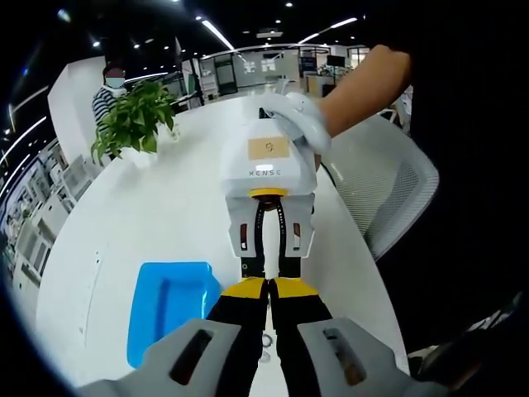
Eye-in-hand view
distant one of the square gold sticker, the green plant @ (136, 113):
The green plant
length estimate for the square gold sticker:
3 centimeters
